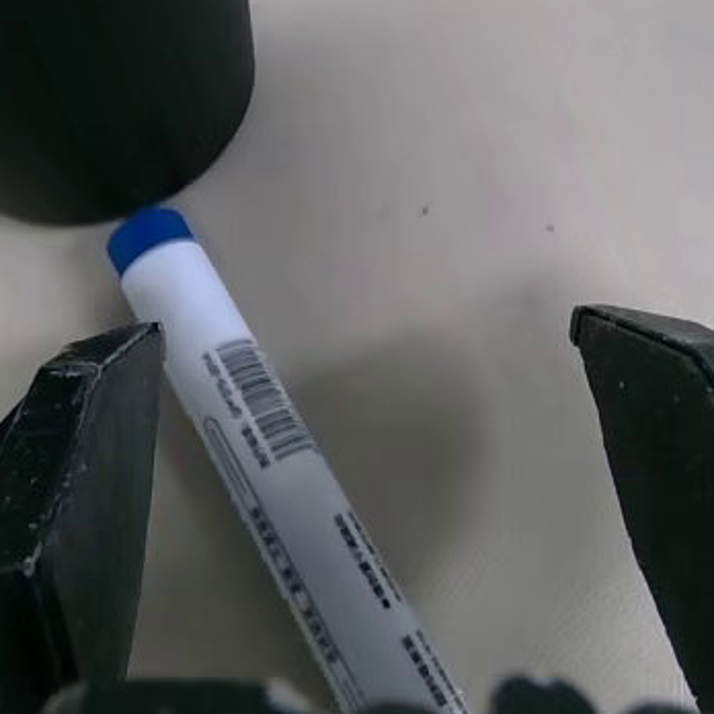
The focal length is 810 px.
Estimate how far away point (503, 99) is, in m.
0.139
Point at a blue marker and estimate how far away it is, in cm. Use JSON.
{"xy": [271, 464], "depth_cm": 10.5}
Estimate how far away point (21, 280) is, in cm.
13.5
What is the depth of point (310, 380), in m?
0.121
